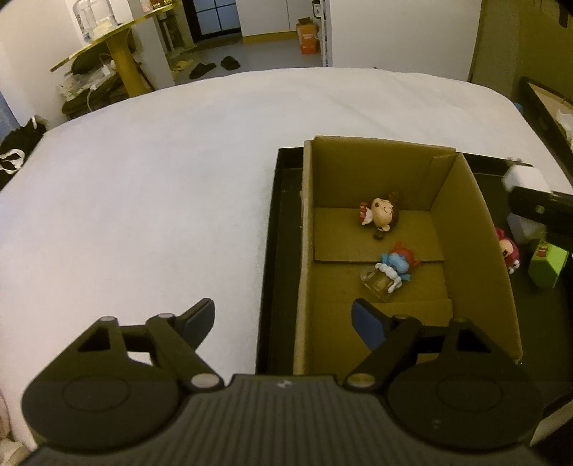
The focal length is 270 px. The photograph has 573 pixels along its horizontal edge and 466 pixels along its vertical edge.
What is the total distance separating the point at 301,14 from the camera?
1720mm

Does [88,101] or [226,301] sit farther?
[88,101]

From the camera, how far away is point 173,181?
0.348 metres

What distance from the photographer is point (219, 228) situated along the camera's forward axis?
0.958 ft

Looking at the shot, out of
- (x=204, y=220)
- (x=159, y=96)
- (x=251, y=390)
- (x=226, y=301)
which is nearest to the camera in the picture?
(x=251, y=390)

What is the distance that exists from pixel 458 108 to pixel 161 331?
57.9cm

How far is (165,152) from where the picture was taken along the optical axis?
390mm

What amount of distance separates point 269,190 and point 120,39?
87.1cm

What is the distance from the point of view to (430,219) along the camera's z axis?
0.253 metres

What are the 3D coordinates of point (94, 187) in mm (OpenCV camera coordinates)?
(-332, -92, 375)

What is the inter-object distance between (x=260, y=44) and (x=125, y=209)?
2.283 metres

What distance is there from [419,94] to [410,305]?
17.62 inches

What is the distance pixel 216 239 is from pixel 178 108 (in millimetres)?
365

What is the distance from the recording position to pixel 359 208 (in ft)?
0.811

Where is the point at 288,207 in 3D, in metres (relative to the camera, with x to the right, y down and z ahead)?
(0.005, -0.035, 0.288)

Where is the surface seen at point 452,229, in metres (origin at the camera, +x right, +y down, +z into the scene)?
(0.156, -0.010, 0.213)

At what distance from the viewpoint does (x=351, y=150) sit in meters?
0.212

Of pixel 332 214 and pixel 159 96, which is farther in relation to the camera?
pixel 159 96

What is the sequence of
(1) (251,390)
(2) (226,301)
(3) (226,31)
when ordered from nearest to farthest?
1. (1) (251,390)
2. (2) (226,301)
3. (3) (226,31)

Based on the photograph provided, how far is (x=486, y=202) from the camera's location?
0.875 feet

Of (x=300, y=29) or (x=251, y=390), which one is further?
(x=300, y=29)

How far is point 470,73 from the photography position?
41.75 inches

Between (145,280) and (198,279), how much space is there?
0.067 m
